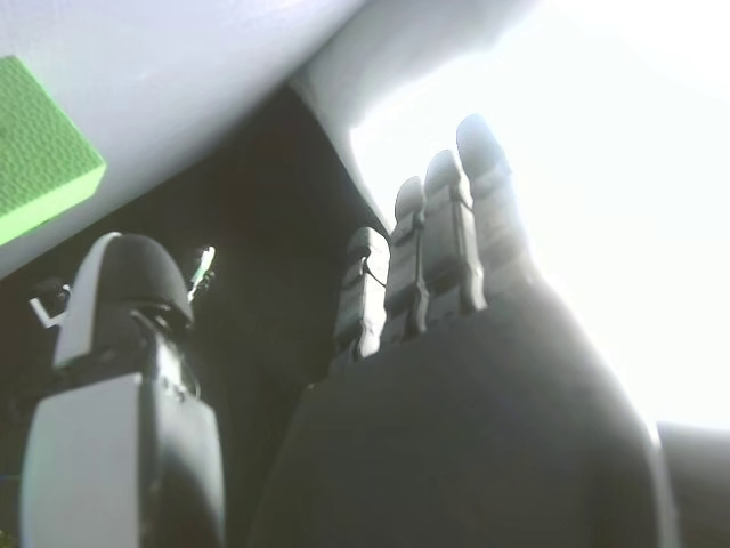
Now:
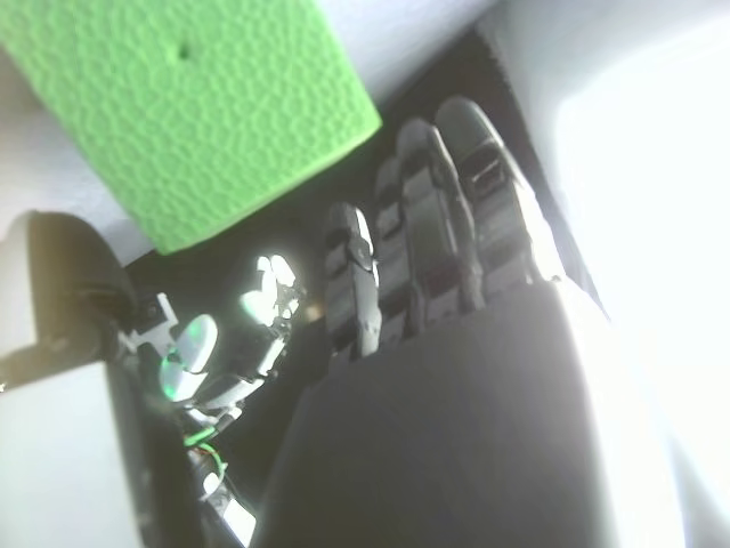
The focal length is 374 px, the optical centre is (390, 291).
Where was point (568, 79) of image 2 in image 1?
[357, 117]
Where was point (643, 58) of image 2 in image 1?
[393, 105]
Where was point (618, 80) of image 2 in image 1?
[383, 117]
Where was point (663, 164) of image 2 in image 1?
[417, 164]
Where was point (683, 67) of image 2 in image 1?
[412, 109]
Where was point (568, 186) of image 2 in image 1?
[372, 185]
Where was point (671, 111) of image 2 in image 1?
[413, 133]
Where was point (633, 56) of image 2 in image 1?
[387, 103]
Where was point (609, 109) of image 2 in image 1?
[383, 134]
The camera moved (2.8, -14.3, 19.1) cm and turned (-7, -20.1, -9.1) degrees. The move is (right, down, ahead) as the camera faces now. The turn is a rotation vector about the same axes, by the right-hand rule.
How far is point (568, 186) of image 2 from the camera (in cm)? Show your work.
Same point in image 1: (372, 185)
Lens distortion: small
Without the rotation = (372, 185) rotated by (7, 20.1, 9.1) degrees = (532, 135)
Parallax in y = 135 - 186 = -51 px
Pixels from centre = 135 - 291 = -156 px
Depth = (focal length * move down - pixels from centre * move ahead) / parallax = (374 * (-14.3) - (-156) * 19.1) / (-51) = (-5348.2 - (-2979.6)) / (-51) = -2368.6 / (-51) = 46.4 cm
